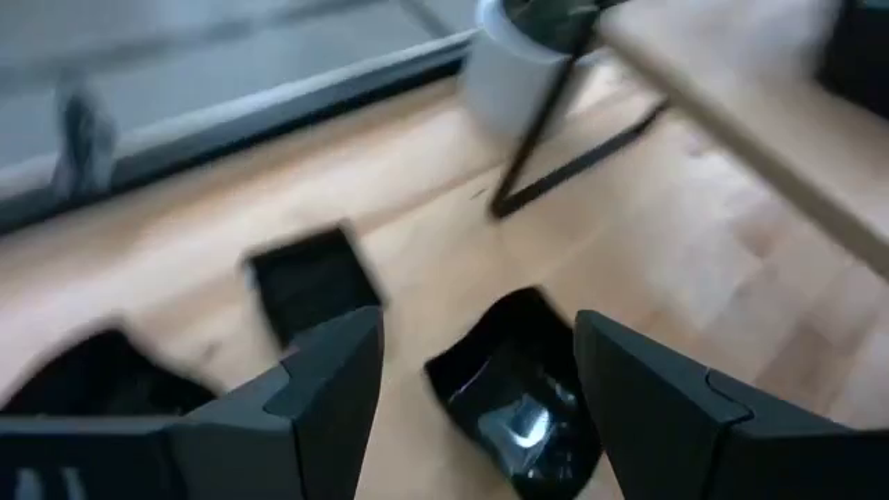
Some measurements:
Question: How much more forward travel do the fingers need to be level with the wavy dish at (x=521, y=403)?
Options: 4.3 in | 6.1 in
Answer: 4.3 in

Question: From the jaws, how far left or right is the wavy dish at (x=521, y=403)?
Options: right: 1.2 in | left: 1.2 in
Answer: right: 1.2 in

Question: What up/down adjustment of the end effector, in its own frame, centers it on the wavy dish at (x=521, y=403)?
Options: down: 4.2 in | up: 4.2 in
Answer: down: 4.2 in

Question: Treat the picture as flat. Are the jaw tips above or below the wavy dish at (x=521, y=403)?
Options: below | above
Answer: above

